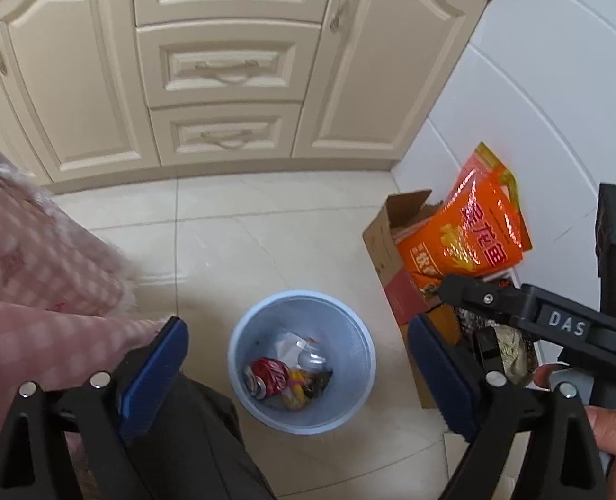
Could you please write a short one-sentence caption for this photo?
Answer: A gripper hovers above a round bin of rubbish on a kitchen floor.
The orange bag at (478, 230) — depth? Report lengths in millimetres. Answer in a sentence.
Answer: The depth is 613 millimetres.
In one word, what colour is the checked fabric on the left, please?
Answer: Pink
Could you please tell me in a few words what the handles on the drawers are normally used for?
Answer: Pulling the drawers open
Is the blue bin at (300, 379) nearer to the point the photo was taken from than the cardboard box at (386, 228)?
Answer: Yes.
